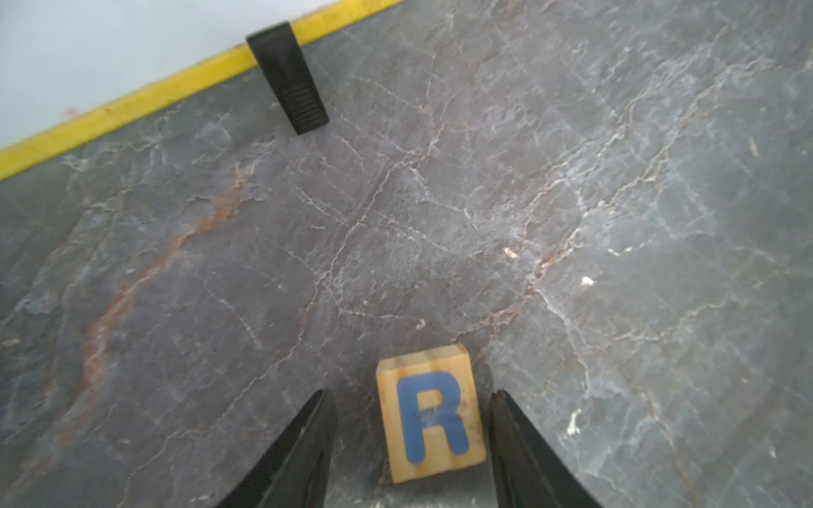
the whiteboard at (88, 53) L/R of the jaws: Left.
forward reach from the gripper tips to the whiteboard at (88, 53): 2.2 cm.
